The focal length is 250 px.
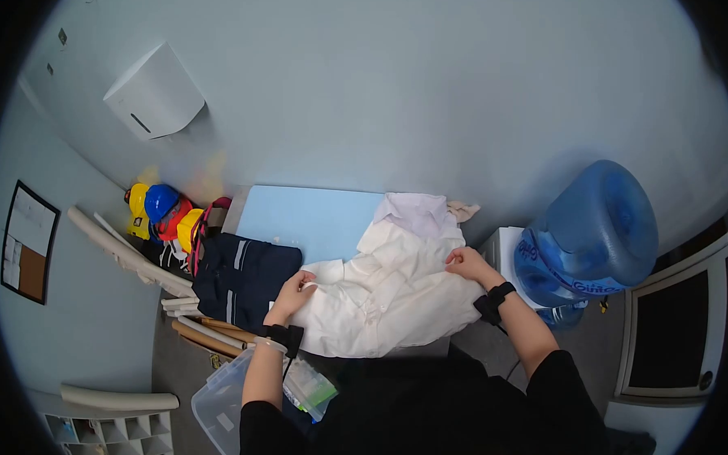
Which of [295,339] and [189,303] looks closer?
[295,339]

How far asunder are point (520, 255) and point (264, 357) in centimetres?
62.3

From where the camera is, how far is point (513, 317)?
363 millimetres

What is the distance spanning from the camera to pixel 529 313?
343 millimetres

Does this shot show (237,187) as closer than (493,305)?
No

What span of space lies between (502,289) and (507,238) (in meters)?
0.32

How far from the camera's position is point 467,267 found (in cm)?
49.9

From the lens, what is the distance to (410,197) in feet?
2.46

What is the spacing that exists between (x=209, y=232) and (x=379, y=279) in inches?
28.49

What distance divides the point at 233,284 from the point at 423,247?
55.7cm

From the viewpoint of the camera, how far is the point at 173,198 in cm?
105.2

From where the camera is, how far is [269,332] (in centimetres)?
66.6

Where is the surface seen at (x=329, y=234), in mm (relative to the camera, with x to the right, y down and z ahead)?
(-105, 22, 753)

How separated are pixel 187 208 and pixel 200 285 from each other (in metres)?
0.70

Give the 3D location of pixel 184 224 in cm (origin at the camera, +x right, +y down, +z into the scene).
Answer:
(-85.8, -1.0, 96.8)

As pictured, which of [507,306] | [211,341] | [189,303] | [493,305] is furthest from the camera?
[189,303]

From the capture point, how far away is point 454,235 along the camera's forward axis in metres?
0.68

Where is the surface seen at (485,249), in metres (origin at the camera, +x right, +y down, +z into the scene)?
(0.440, 0.081, 0.833)

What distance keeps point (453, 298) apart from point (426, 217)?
266mm

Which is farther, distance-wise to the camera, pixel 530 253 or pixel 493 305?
pixel 530 253

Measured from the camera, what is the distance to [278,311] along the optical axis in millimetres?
456

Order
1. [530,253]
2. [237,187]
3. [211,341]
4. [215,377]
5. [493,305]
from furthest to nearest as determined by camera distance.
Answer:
[211,341], [237,187], [215,377], [530,253], [493,305]

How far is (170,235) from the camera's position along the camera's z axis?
1124 mm
